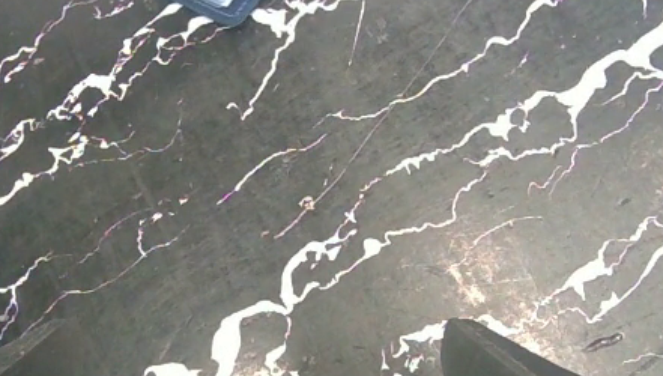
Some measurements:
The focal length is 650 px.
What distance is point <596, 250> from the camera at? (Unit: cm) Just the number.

24.8

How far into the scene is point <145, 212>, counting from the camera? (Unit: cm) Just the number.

27.8

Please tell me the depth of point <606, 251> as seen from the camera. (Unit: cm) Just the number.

24.7

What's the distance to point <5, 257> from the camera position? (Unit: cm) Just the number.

28.3

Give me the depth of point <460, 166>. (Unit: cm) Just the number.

26.4

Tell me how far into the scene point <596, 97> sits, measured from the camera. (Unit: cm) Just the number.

26.4

